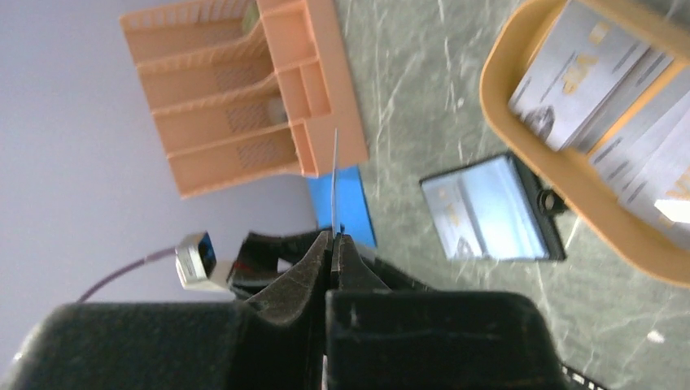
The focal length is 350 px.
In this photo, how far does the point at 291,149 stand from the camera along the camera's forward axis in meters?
0.800

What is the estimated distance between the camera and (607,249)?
0.872ft

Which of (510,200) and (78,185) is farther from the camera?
(78,185)

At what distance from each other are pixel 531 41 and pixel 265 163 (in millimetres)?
619

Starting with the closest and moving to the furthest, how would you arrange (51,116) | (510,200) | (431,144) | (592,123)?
(592,123)
(510,200)
(431,144)
(51,116)

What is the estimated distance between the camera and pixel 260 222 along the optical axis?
2.682 ft

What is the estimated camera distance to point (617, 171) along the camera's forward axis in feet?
0.771

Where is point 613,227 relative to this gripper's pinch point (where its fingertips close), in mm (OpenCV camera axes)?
(174, 3, 75)

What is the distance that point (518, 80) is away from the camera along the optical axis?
0.888 ft

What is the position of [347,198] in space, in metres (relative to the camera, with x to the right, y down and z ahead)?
(-0.008, 0.010, 0.659)

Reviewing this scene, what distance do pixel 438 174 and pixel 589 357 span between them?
224mm

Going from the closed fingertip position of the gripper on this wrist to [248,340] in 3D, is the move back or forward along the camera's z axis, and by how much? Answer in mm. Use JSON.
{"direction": "back", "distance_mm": 114}

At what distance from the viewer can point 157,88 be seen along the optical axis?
0.681 meters

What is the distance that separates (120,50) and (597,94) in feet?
2.492

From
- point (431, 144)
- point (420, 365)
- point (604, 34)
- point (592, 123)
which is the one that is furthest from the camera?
point (431, 144)

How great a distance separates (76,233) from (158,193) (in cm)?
15.8

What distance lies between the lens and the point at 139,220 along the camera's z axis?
70.6 cm

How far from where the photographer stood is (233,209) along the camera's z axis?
786 millimetres

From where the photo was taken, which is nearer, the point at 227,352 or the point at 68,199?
the point at 227,352

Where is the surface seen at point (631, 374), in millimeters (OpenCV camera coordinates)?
(225, 145, 280)

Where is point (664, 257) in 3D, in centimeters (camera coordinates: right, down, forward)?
(18.8, 3.8, 21.0)

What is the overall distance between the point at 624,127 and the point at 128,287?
2.717 feet

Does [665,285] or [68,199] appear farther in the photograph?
[68,199]

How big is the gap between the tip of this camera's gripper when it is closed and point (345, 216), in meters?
0.541

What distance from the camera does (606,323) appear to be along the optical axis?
0.286m

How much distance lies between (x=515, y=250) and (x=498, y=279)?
0.062m

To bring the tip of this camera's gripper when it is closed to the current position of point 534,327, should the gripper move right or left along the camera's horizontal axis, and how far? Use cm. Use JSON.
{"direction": "right", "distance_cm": 2.2}
